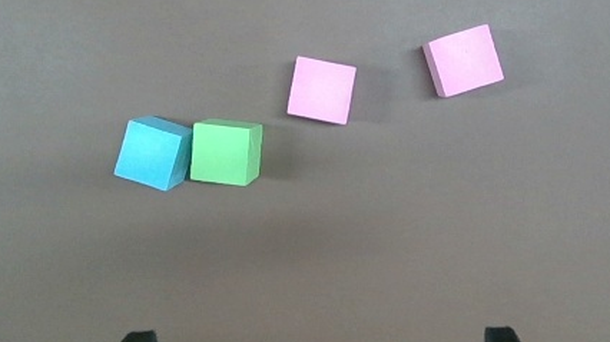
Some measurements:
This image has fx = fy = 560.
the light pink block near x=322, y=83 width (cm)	6.1
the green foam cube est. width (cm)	7.0
